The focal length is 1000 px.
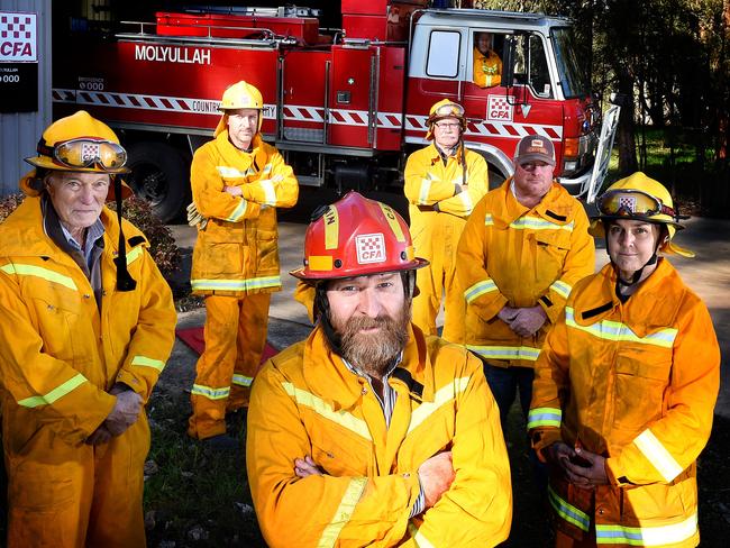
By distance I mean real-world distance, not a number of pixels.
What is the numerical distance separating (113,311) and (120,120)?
9.47m

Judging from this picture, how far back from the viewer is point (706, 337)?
339cm

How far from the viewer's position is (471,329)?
519 cm

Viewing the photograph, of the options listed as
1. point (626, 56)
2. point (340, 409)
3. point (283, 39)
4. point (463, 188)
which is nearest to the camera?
point (340, 409)

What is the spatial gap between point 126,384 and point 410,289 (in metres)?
1.30

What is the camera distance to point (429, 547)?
2584mm

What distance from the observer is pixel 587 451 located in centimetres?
350

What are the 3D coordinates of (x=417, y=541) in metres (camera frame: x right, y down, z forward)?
(0.14, 0.70, 2.59)

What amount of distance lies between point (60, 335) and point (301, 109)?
28.0ft

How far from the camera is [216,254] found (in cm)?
567

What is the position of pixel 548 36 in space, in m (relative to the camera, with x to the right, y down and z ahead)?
(2.01, -2.60, 10.92)

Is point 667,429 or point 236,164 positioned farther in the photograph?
point 236,164

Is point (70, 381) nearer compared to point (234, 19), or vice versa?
point (70, 381)

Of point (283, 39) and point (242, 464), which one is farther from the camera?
point (283, 39)

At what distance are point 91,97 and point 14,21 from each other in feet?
15.0

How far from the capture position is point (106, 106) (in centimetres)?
1270

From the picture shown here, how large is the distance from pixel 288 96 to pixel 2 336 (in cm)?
867

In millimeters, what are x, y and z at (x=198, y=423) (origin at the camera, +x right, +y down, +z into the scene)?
(-955, 859, 5711)

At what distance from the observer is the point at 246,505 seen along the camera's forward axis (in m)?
5.08

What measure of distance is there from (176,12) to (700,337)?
37.5ft

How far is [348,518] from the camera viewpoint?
2.50m

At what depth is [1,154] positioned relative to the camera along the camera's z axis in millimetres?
8453

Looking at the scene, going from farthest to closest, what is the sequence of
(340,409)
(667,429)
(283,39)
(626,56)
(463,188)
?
(626,56) → (283,39) → (463,188) → (667,429) → (340,409)
